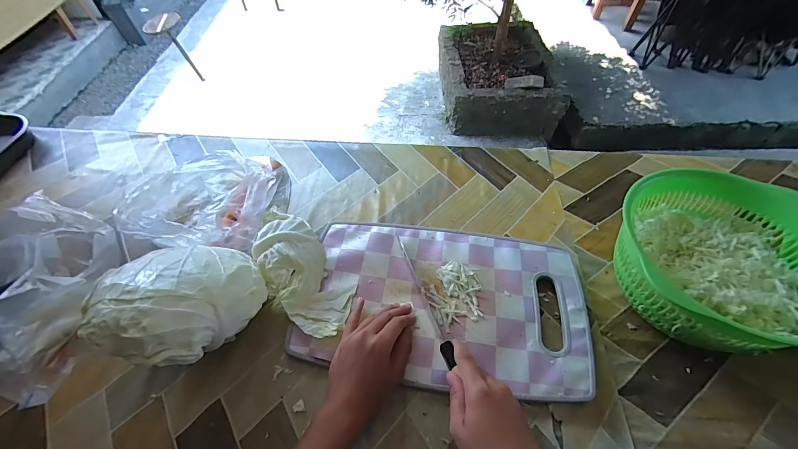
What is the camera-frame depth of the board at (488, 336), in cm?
45.5
